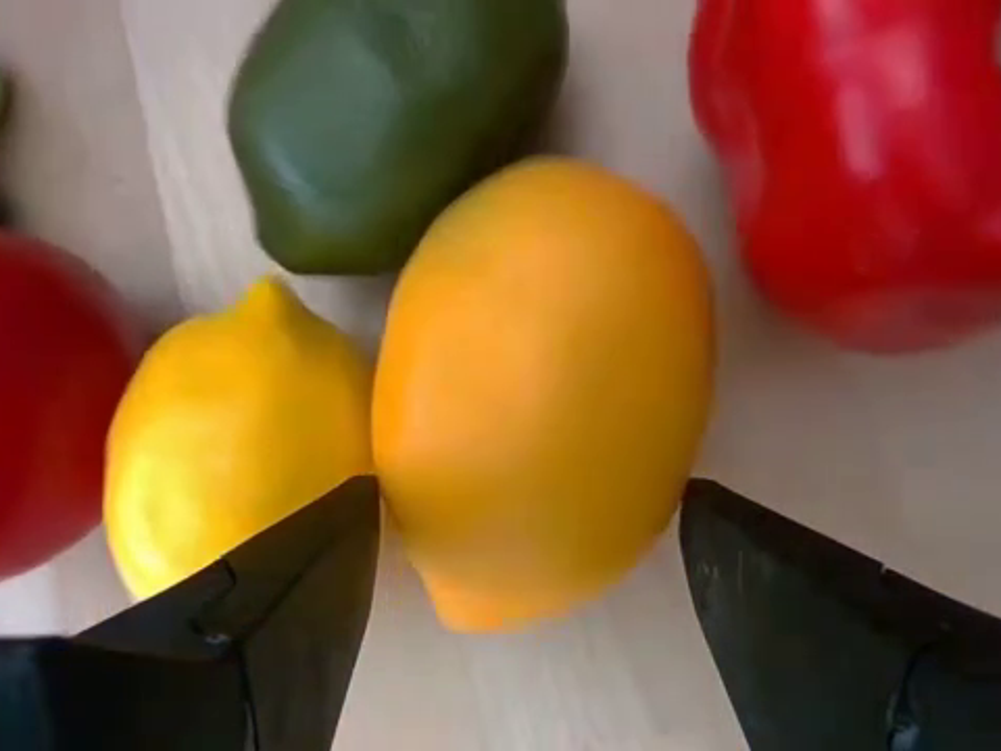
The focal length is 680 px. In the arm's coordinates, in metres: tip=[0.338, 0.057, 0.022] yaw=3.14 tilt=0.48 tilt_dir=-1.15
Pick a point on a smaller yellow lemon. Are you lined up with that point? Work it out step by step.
Smaller yellow lemon: at (236, 459)
Spot straight below the gripper: (538, 500)
Gap right in the picture ~ -0.046 m
Gap up in the picture ~ 0.007 m
Picture right, in the arm's axes = (cos(yaw), sin(yaw)) = (cos(3.14), sin(3.14)) = (-1.000, 0.002)
Picture up, in the arm's axes = (-sin(yaw), cos(yaw)) = (-0.002, -1.000)
Move = gap right * picture right + gap up * picture up = -0.046 * (-1.000, 0.002) + 0.007 * (-0.002, -1.000) = (0.046, -0.007) m
Goal = tip + move = (0.338, 0.057) + (0.046, -0.007) = (0.384, 0.050) m
Length of the move = sqrt(0.046**2 + (-0.007)**2) = 0.047 m
Lined up (within 0.02 m)? 0.047 >= 0.02, so no
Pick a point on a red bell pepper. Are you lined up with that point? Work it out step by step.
Red bell pepper: at (920, 155)
Spot straight below the gripper: (538, 500)
Gap right in the picture ~ 0.047 m
Gap up in the picture ~ 0.042 m
Picture right, in the arm's axes = (cos(yaw), sin(yaw)) = (cos(3.14), sin(3.14)) = (-1.000, 0.002)
Picture up, in the arm's axes = (-sin(yaw), cos(yaw)) = (-0.002, -1.000)
Move = gap right * picture right + gap up * picture up = 0.047 * (-1.000, 0.002) + 0.042 * (-0.002, -1.000) = (-0.047, -0.042) m
Goal = tip + move = (0.338, 0.057) + (-0.047, -0.042) = (0.291, 0.015) m
Length of the move = sqrt((-0.047)**2 + (-0.042)**2) = 0.063 m
Lined up (within 0.02 m)? 0.063 >= 0.02, so no
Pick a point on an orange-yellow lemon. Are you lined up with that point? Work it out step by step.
Orange-yellow lemon: at (545, 386)
Spot straight below the gripper: (538, 500)
Gap right in the picture ~ 0.003 m
Gap up in the picture ~ 0.017 m
Picture right, in the arm's axes = (cos(yaw), sin(yaw)) = (cos(3.14), sin(3.14)) = (-1.000, 0.002)
Picture up, in the arm's axes = (-sin(yaw), cos(yaw)) = (-0.002, -1.000)
Move = gap right * picture right + gap up * picture up = 0.003 * (-1.000, 0.002) + 0.017 * (-0.002, -1.000) = (-0.003, -0.017) m
Goal = tip + move = (0.338, 0.057) + (-0.003, -0.017) = (0.335, 0.040) m
Length of the move = sqrt((-0.003)**2 + (-0.017)**2) = 0.017 m
Lined up (within 0.02 m)? 0.017 < 0.02, so yes
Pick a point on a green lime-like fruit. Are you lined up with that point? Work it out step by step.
Green lime-like fruit: at (391, 115)
Spot straight below the gripper: (538, 500)
Gap right in the picture ~ -0.024 m
Gap up in the picture ~ 0.065 m
Picture right, in the arm's axes = (cos(yaw), sin(yaw)) = (cos(3.14), sin(3.14)) = (-1.000, 0.002)
Picture up, in the arm's axes = (-sin(yaw), cos(yaw)) = (-0.002, -1.000)
Move = gap right * picture right + gap up * picture up = -0.024 * (-1.000, 0.002) + 0.065 * (-0.002, -1.000) = (0.024, -0.065) m
Goal = tip + move = (0.338, 0.057) + (0.024, -0.065) = (0.362, -0.008) m
Length of the move = sqrt(0.024**2 + (-0.065)**2) = 0.069 m
Lined up (within 0.02 m)? 0.069 >= 0.02, so no
